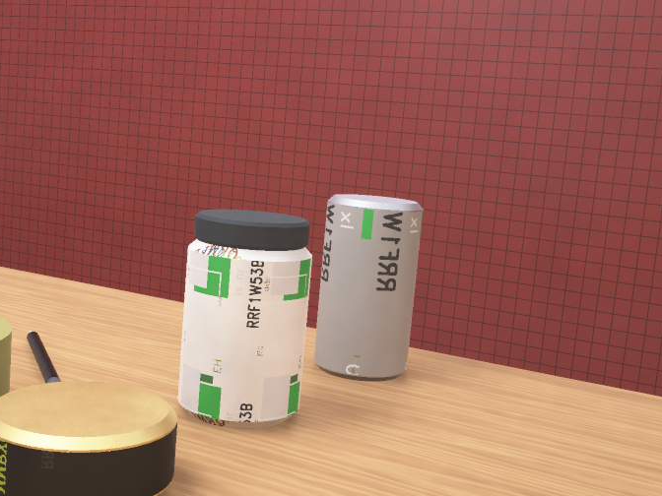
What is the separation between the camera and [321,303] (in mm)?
612

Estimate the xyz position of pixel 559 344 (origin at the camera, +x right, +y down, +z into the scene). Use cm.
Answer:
(23.2, 9.9, 91.0)

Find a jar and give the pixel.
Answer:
[244,318]

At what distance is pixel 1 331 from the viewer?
45.9 centimetres

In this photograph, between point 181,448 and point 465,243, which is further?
point 465,243

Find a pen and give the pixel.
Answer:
(42,358)

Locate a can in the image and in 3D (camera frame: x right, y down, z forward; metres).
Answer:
(367, 286), at (0.025, 0.026, 0.589)

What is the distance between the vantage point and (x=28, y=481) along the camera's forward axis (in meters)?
0.355

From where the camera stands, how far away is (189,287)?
48.7 cm

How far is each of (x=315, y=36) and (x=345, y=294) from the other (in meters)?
0.485

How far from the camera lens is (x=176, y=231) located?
3.603 ft

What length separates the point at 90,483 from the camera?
1.170 ft

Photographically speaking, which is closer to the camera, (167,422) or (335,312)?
(167,422)

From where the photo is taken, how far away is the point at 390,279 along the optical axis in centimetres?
59.1

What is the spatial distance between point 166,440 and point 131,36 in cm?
82.0

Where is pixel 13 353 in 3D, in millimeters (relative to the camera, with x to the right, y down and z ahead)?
(-214, 71, 588)

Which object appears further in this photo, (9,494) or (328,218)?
(328,218)

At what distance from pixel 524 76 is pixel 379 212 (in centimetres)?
39.0

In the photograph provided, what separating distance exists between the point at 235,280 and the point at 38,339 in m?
0.204

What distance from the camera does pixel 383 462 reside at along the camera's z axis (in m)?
0.457
